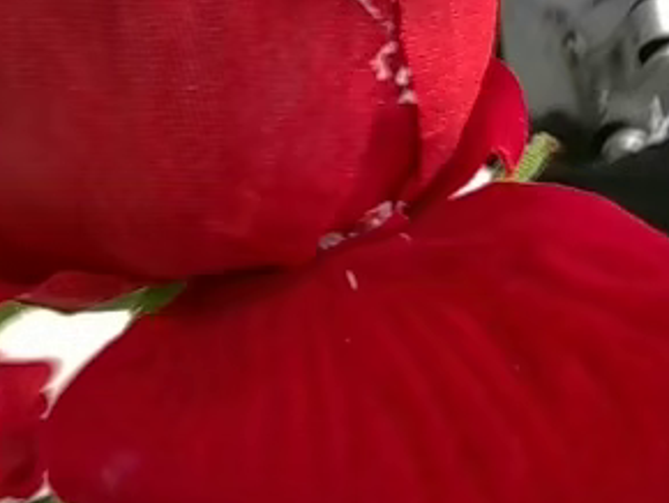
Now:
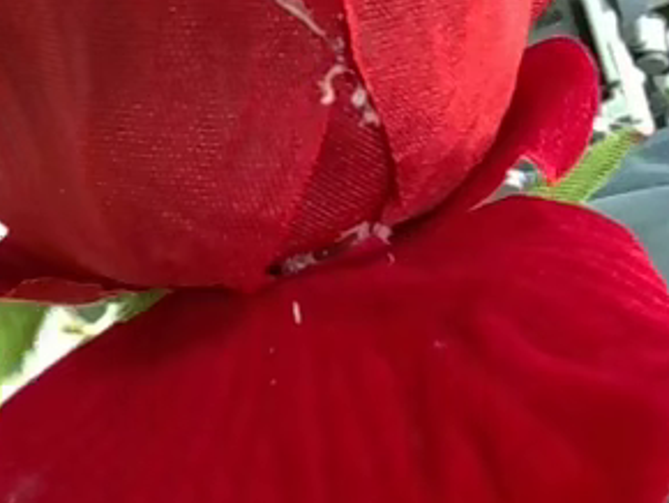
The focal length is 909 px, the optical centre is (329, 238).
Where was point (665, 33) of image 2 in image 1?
out of view
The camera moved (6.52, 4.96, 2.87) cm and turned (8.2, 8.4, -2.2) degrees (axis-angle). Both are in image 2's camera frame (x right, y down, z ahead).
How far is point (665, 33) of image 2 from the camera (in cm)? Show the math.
In image 1: out of view, so can't triangulate
Depth by eye ≈ 216.7 cm
